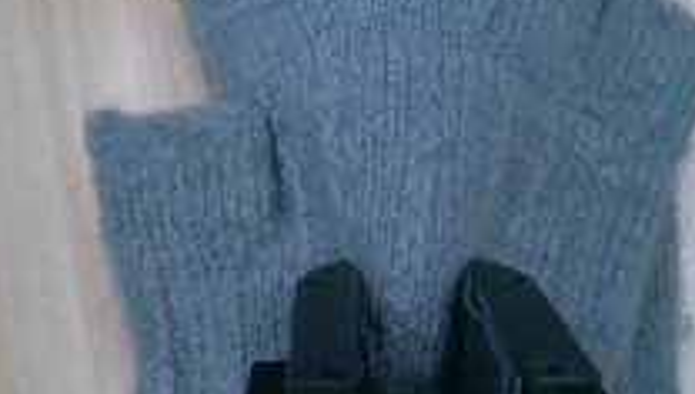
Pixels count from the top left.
What is the distance between the camera and the point at (546,155)?
A) 0.119 meters
B) 0.055 meters
A)
Depth of the point at (315,318) from the viewer?
A) 0.125 meters
B) 0.183 meters
C) 0.267 meters
D) 0.085 meters
D)
Is the gap between the camera and the point at (436,191) smaller than 0.05 meters?
A) No
B) Yes
A)
depth of the point at (469,252)
A) 0.061 meters
B) 0.170 meters
C) 0.102 meters
C)
Let me know the depth of the point at (626,121).
A) 0.175 meters
B) 0.121 meters
B)
Need depth of the point at (215,188) from the camera.
A) 0.173 meters
B) 0.106 meters
B)
